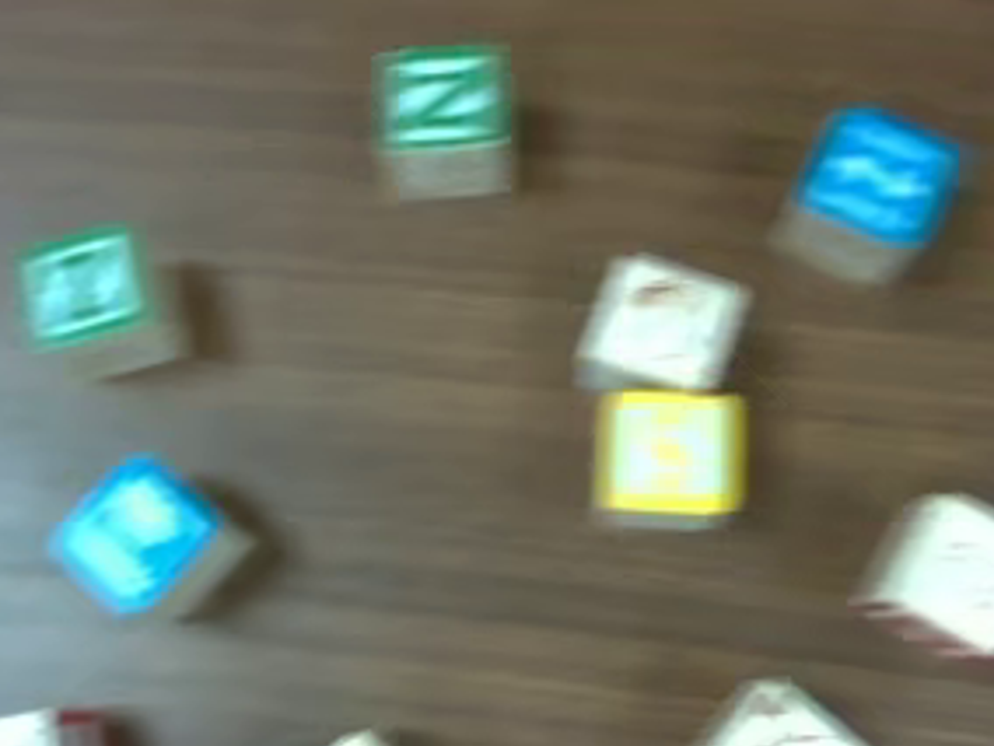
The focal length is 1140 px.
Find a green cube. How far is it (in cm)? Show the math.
Location: (446, 82)
Endpoints: (442, 46), (449, 197)
Apparent size = sqrt((449 - 442)**2 + (197 - 46)**2) = 151 px
Actual size ~ 4.0 cm
Depth = focal length * actual size / apparent size = 1140 * 4.0 / 151 = 30.2 cm
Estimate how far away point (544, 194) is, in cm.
32.9
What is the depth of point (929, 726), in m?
0.294
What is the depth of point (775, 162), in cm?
32.7
